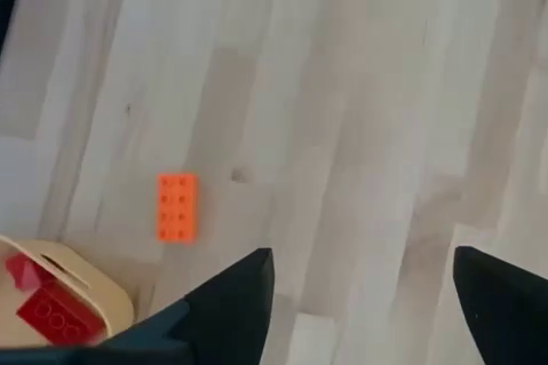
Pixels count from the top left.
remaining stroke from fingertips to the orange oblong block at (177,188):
233 mm
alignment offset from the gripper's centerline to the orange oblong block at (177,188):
left by 148 mm, down by 49 mm
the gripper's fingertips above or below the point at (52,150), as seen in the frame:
below
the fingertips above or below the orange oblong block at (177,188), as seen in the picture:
below
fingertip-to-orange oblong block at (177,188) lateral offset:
left by 148 mm
